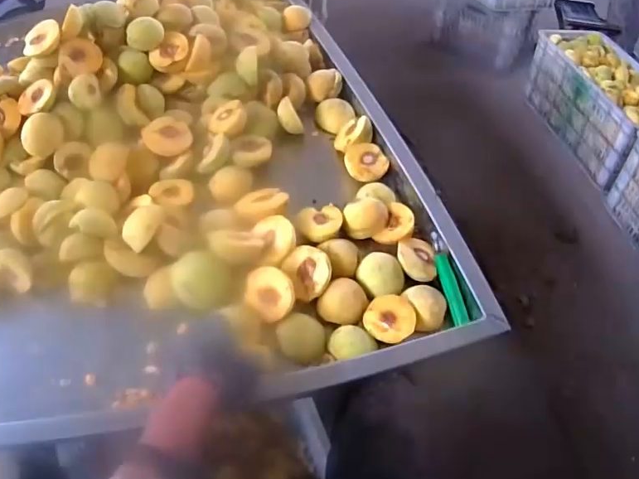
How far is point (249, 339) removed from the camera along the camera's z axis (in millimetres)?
558

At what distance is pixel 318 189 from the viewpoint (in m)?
0.765

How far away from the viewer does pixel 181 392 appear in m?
0.434

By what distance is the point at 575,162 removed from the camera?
4.692 ft

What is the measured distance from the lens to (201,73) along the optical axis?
0.790m

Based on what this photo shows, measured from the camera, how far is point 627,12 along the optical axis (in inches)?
57.84

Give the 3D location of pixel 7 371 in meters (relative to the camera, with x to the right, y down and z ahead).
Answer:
(-0.392, 0.173, 0.545)

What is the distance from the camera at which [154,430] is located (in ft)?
1.321

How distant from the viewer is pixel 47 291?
612mm

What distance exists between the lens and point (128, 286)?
0.633 metres
